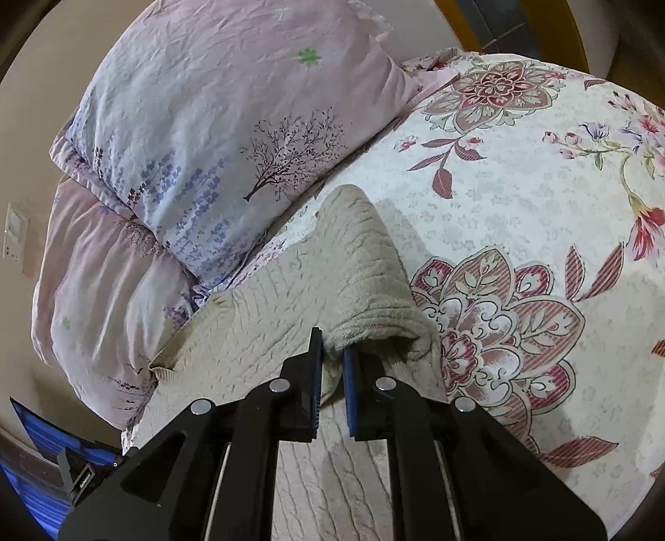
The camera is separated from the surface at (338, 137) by 0.261 metres.
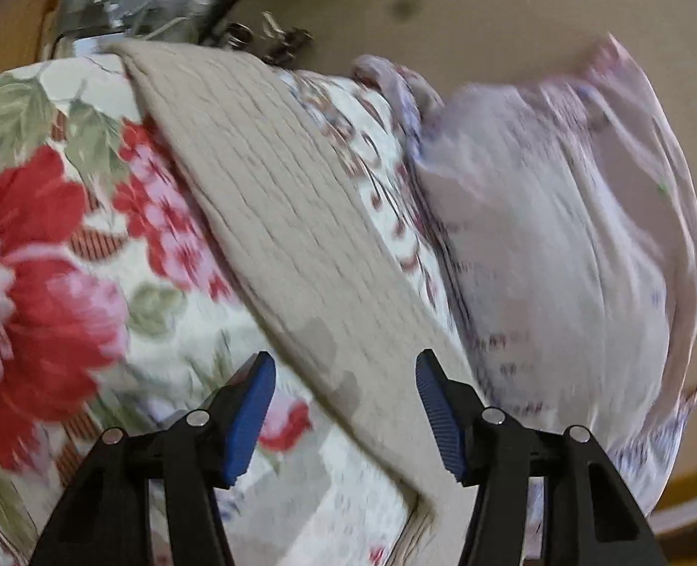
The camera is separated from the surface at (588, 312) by 0.214 metres.
